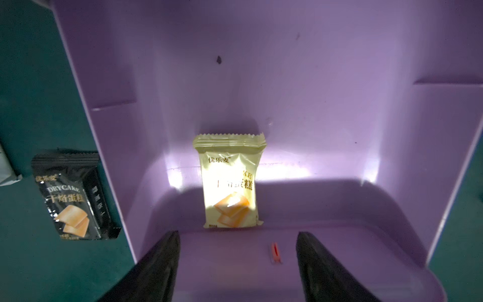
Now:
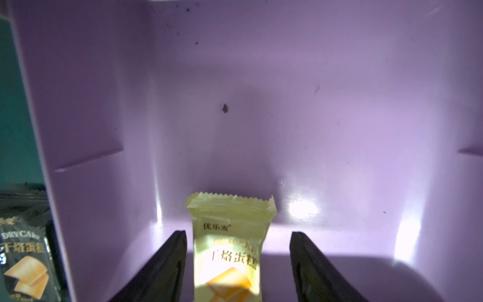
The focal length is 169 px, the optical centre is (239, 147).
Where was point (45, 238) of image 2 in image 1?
[83, 189]
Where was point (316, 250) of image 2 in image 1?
on the gripper
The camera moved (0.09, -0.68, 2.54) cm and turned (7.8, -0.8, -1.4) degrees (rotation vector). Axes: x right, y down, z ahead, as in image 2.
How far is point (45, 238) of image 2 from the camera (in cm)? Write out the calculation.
Match in image 1: (83, 189)
Lens distortion: small, but non-square pixels can throw off triangulation
Depth by eye ≈ 11.2 cm
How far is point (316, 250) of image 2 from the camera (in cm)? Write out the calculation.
Match in image 1: it moves with the camera, so can't triangulate
Depth by eye ≈ 7.7 cm
